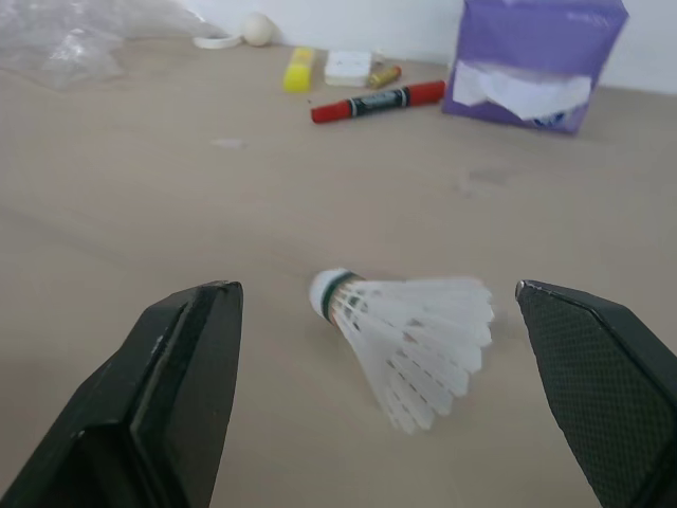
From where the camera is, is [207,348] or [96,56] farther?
[96,56]

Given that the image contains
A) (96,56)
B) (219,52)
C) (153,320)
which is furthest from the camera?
(219,52)

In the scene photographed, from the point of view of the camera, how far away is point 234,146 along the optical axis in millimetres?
326

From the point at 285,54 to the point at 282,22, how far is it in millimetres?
44

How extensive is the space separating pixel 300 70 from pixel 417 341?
364 millimetres

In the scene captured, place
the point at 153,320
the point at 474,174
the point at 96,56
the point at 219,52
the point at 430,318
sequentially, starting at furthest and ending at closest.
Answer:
the point at 219,52 → the point at 96,56 → the point at 474,174 → the point at 430,318 → the point at 153,320

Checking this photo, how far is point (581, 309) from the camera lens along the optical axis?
0.252ft

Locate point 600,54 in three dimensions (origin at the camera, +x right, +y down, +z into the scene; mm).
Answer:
(188, -145, 297)

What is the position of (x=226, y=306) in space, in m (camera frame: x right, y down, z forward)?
(-0.024, 0.011, 0.086)

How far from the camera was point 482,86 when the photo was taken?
33.3 cm

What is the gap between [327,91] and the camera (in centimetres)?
41.9

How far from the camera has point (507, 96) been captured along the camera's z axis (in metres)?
0.327

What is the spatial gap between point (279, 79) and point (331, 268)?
30.4cm

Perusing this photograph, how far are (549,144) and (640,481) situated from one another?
1.067ft

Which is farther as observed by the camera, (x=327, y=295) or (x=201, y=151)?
(x=201, y=151)

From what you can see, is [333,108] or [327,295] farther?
[333,108]

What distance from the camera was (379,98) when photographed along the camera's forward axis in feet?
1.219

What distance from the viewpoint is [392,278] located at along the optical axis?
0.213 metres

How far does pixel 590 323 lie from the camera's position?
7.4 cm

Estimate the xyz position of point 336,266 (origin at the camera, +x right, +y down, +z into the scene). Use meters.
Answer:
(-0.002, 0.006, 0.221)

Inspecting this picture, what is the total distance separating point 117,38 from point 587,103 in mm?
437

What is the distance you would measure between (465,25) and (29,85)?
42.6 centimetres

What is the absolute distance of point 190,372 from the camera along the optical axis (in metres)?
0.064
